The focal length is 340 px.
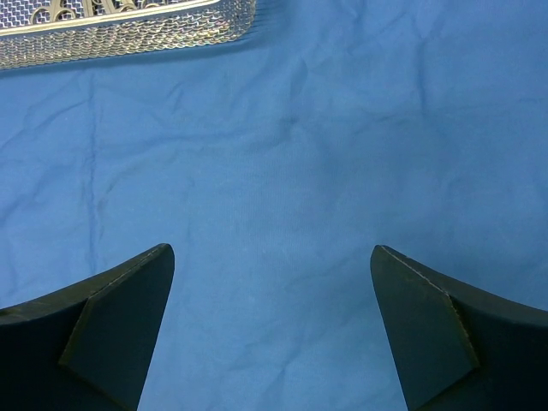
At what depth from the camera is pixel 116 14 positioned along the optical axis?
27.2cm

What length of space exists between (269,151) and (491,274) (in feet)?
0.648

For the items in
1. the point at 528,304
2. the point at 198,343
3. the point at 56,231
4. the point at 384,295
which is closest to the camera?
the point at 384,295

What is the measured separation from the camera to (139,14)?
0.268 m

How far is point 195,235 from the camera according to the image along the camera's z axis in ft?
0.982

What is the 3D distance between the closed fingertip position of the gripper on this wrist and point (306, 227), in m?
0.134

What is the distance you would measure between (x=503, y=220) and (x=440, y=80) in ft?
0.384

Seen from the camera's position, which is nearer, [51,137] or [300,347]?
[300,347]

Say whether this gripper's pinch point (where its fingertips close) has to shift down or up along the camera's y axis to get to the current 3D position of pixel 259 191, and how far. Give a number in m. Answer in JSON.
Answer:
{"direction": "up", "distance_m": 0.030}

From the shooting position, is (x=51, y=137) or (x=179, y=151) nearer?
(x=179, y=151)

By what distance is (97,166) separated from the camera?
32.2cm

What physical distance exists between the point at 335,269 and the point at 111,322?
204 millimetres

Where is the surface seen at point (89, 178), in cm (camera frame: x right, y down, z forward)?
(-17.7, -2.5, 32.3)

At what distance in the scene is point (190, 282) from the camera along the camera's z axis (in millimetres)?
299

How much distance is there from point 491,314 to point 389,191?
0.207 metres

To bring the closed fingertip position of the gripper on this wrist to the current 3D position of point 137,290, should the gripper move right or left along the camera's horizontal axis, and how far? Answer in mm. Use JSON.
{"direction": "left", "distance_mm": 42}

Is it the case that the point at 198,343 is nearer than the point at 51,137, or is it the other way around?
the point at 198,343

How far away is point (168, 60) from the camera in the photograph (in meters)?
0.312

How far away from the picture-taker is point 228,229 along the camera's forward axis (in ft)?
0.963

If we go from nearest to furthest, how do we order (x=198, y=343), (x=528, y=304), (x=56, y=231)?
1. (x=528, y=304)
2. (x=198, y=343)
3. (x=56, y=231)

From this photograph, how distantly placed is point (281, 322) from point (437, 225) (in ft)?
0.482

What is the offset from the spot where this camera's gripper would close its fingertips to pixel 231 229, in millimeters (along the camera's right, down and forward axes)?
(-32, 3, 143)

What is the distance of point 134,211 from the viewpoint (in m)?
0.313

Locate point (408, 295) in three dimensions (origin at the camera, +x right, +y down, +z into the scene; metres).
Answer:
(0.043, 0.029, 0.105)

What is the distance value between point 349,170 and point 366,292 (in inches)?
3.87

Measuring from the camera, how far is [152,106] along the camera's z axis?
0.313 m

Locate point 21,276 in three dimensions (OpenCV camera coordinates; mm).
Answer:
(-252, 73, 335)
